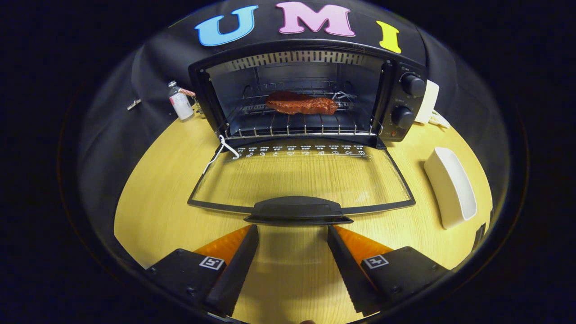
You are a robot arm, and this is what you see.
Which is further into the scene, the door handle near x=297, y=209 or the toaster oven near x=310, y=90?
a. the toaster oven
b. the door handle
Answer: a.
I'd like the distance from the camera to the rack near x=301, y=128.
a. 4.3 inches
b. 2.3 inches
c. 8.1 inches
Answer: c.
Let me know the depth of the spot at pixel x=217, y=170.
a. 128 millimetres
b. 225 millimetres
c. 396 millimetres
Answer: b.
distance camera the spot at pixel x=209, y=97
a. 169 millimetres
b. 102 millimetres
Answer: a.
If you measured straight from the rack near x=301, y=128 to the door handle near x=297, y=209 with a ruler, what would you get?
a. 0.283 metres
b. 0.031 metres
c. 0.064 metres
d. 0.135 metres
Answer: d.
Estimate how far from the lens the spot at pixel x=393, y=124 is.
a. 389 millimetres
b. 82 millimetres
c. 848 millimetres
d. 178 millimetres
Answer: d.
